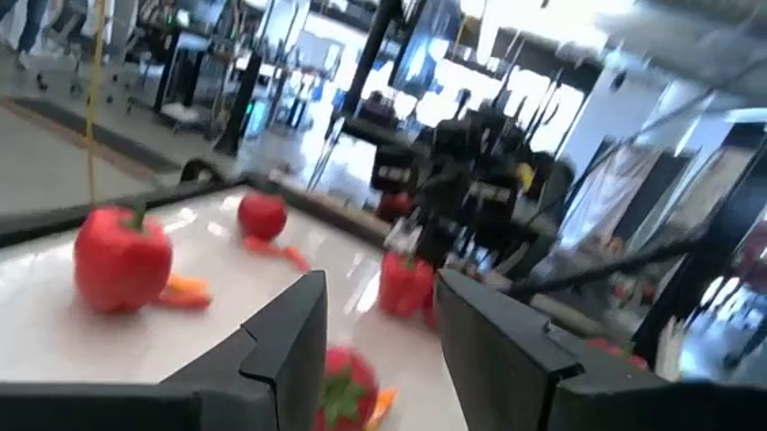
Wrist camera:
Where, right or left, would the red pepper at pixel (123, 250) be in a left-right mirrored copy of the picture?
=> Right
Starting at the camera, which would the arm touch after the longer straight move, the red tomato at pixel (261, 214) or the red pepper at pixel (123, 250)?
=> The red tomato
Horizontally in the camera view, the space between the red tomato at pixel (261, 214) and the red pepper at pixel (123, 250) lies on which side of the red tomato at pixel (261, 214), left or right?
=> Left
